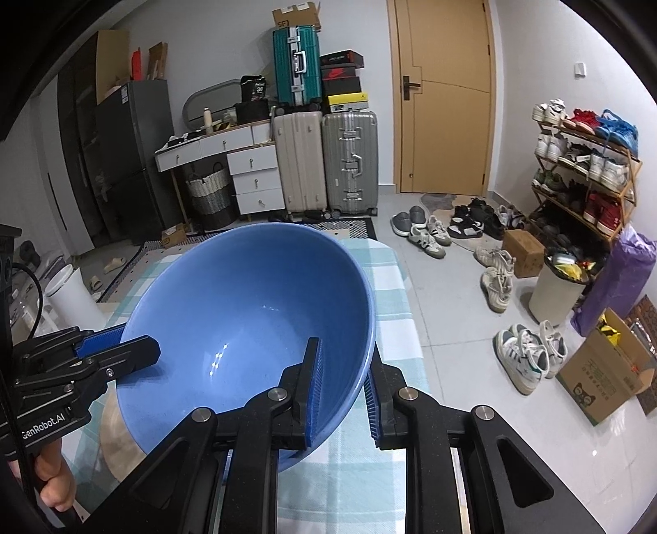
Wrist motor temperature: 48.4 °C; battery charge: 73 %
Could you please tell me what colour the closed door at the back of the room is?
Light brown

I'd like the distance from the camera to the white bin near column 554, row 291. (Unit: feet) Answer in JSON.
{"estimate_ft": 2.7}

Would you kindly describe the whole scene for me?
A gripper is positioned around a large blue bowl above a checked tablecloth, with part of a hand visible at the lower left. Behind it is a room with a wooden door, a white dressing table, a dark fridge and stacked suitcases. Many pairs of shoes sit on a rack and across the pale tiled floor, near some cardboard boxes.

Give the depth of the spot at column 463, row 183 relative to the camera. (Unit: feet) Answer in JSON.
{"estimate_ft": 7.4}

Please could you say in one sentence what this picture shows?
The picture shows a gripper at a blue bowl over a checked cloth, in a room with suitcases, a wooden door and lots of shoes.

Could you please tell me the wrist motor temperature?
The wrist motor temperature is 48.4 °C.

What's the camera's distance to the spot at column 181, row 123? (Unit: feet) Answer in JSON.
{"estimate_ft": 5.7}

